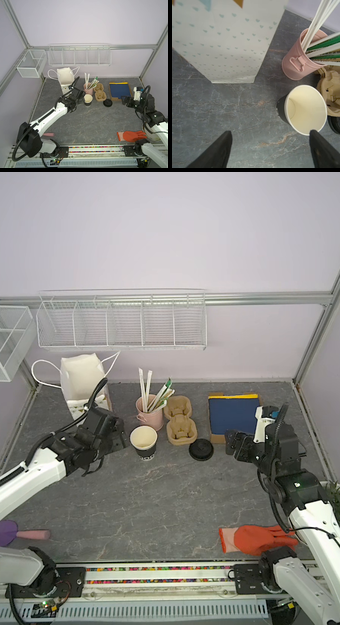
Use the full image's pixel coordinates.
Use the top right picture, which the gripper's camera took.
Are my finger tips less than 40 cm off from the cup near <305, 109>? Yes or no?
yes
